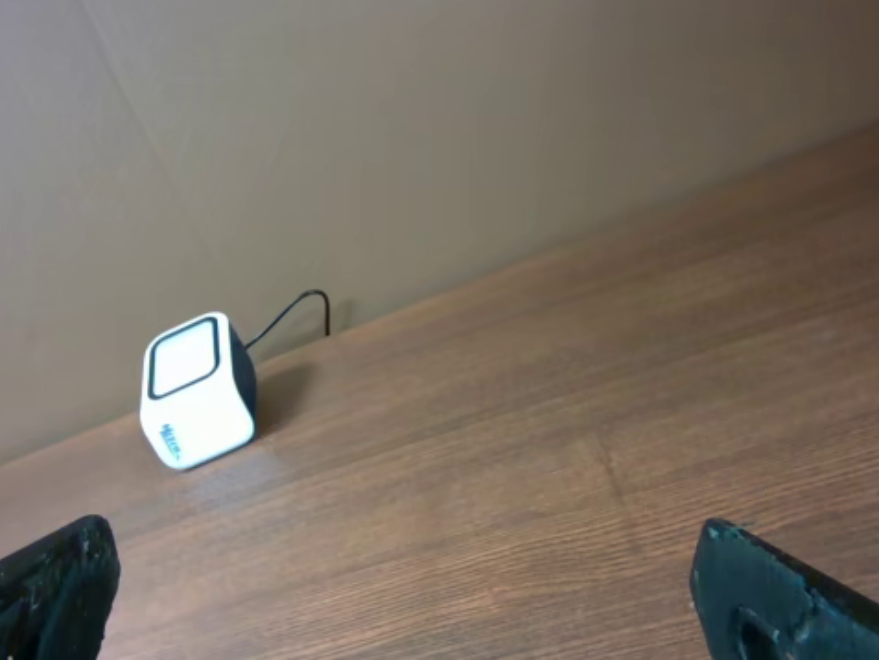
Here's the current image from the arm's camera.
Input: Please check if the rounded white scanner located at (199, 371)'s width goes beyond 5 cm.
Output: yes
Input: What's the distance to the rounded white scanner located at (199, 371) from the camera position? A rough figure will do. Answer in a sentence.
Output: The camera sees the rounded white scanner located at (199, 371) at a depth of 52 cm.
